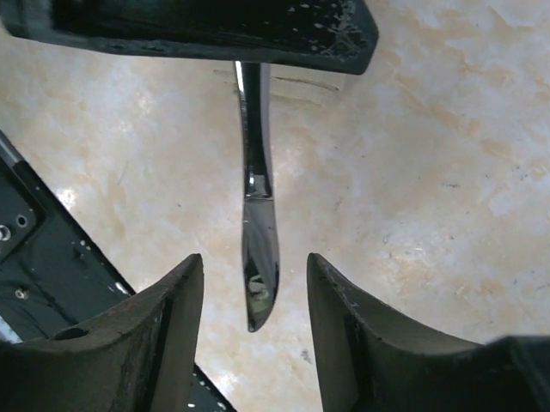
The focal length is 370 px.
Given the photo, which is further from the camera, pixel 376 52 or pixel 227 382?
pixel 227 382

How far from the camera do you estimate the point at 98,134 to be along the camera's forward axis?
0.890ft

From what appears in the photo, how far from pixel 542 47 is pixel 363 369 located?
0.749 ft

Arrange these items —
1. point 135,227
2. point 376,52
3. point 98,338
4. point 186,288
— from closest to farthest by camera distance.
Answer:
point 98,338, point 186,288, point 376,52, point 135,227

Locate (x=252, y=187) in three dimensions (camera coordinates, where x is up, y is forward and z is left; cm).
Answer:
(0.6, 12.6, 0.8)

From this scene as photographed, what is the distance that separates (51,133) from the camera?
27.8 centimetres

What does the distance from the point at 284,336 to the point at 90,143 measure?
0.669 ft

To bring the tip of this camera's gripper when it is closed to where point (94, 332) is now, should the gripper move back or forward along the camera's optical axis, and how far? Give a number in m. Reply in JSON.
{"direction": "back", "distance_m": 0.078}

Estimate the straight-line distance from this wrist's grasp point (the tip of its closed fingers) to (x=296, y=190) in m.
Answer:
0.110

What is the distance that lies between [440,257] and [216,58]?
0.678 ft

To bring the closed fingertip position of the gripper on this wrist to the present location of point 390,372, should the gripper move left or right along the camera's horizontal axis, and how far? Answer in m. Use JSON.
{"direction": "right", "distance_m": 0.025}

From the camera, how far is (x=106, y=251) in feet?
0.947

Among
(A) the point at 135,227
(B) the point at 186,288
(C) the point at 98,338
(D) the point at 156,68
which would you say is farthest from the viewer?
(A) the point at 135,227

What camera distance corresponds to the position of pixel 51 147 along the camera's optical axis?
281 millimetres

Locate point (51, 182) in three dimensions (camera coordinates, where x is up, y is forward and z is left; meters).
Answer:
(0.019, 0.286, 0.176)

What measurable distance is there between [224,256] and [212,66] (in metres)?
0.132

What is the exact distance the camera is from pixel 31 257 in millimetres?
299

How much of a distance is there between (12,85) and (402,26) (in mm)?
283

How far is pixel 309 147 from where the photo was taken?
245mm

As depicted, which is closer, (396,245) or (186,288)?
(186,288)

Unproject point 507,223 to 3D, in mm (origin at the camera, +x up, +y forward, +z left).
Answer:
(-11, 231, -143)

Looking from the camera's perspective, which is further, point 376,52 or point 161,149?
point 161,149

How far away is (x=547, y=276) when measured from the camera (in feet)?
0.763

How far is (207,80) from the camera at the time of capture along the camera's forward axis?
0.249m

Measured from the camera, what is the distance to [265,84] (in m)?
0.111

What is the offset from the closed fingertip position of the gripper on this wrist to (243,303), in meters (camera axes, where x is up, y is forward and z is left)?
(-0.051, 0.127, 0.015)

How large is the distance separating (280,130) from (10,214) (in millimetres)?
225
